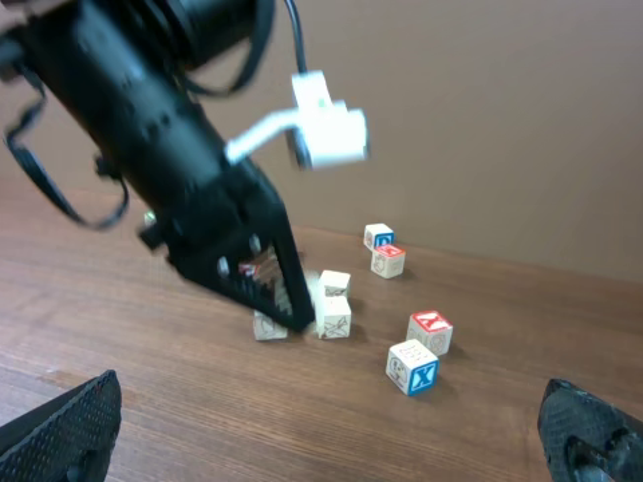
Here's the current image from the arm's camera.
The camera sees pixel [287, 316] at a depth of 0.250 metres.
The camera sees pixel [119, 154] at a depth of 0.217 metres.
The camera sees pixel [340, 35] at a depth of 0.550 metres.
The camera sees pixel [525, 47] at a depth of 0.498 metres.
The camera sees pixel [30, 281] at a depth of 0.484 metres.
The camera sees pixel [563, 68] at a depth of 0.496 metres.
